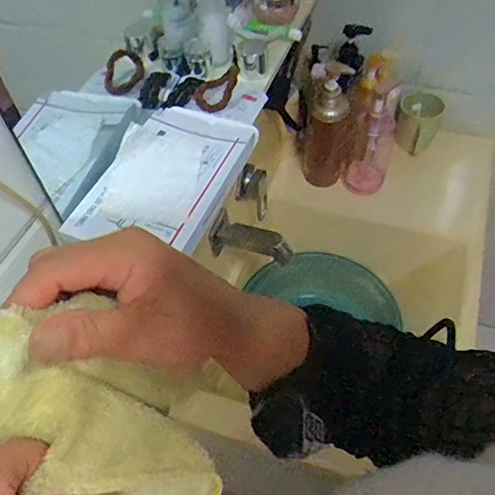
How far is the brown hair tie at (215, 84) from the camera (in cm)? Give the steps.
Edges: (193, 99), (239, 71)
True size: about 6.7 cm
Apparent size = sqrt((239 - 193)^2 + (99 - 71)^2) = 54 px
Focal length: about 490 px
Distance from the camera = focal length * true size / apparent size = 490 * 6.7 / 54 = 60.8 cm
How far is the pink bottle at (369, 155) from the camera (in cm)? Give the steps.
Edges: (395, 101), (356, 194)
True size: about 19.7 cm
Apparent size = sqrt((395 - 356)^2 + (194 - 101)^2) = 101 px
Distance from the camera = focal length * true size / apparent size = 490 * 19.7 / 101 = 95.6 cm
